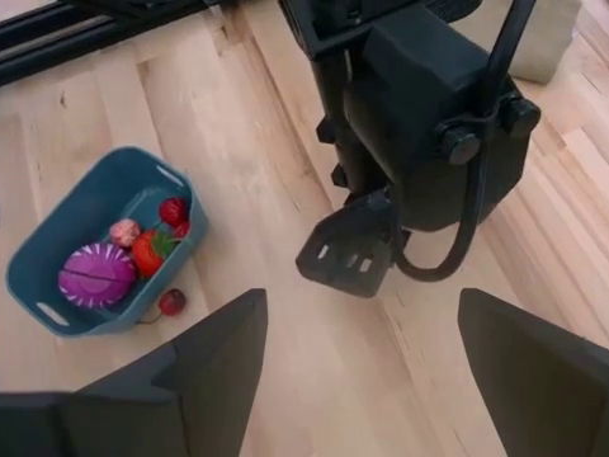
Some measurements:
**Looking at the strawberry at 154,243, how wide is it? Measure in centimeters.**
3.0

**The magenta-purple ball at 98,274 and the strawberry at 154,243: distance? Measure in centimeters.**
5.1

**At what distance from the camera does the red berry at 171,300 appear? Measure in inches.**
13.9

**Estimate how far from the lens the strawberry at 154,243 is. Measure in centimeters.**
34.9

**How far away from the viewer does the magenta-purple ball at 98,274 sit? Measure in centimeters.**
33.9

